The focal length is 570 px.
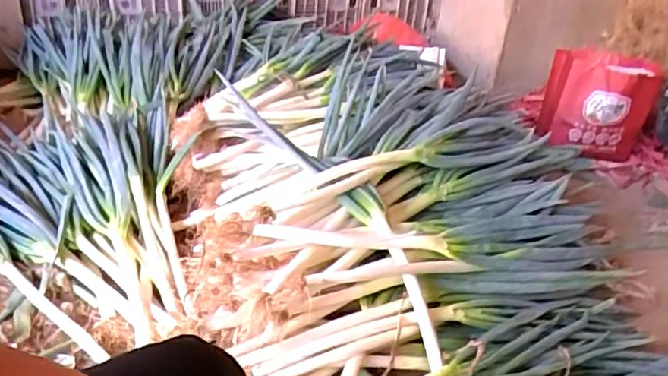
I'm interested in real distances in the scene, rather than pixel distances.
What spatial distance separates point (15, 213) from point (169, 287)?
1.363 feet

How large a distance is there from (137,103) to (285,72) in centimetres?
39.1

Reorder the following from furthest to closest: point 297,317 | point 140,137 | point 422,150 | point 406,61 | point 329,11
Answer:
1. point 329,11
2. point 406,61
3. point 140,137
4. point 422,150
5. point 297,317

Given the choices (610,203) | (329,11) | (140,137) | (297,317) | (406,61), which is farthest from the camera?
(329,11)

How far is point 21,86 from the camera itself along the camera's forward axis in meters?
1.799

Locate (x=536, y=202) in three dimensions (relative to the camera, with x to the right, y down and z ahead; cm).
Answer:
(41.5, 3.0, 117.8)

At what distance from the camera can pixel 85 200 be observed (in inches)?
47.83

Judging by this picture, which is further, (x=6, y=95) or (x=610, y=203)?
(x=6, y=95)

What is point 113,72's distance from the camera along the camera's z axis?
158.2 centimetres

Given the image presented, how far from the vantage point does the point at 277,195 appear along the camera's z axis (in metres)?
1.182

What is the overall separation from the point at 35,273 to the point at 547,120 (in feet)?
4.777

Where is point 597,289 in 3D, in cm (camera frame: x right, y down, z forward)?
(54.1, 20.8, 118.3)

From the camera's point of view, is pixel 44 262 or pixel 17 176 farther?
pixel 17 176

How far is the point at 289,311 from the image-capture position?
0.912 m

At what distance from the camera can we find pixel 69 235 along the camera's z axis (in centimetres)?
118.2

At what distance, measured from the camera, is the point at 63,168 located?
135.6 cm

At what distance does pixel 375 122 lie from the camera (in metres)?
1.154

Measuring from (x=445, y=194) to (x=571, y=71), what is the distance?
83.5 centimetres

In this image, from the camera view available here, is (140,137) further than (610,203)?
No

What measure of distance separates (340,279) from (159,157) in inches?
23.37

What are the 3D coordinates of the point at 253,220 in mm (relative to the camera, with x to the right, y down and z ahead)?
(-125, 51, 894)

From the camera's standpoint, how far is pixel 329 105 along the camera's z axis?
133.9cm

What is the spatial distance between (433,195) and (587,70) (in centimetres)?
85.1
